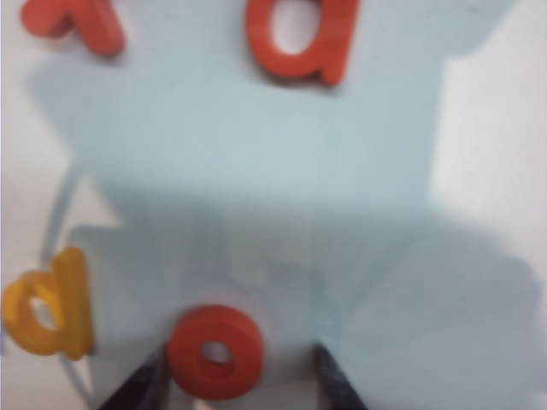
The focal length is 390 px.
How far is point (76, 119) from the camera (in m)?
0.089
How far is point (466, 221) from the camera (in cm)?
8.6
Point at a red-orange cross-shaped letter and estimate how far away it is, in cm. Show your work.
Pixel: (46, 17)
Opposite edges: (26, 28), (120, 28)
Size in pixels = 120 - 26 = 94 px
Actual size ≈ 1.9 cm
Depth = focal length × actual size / size in pixels = 390 × 1.9 / 94 = 7.9 cm
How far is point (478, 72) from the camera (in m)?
0.076
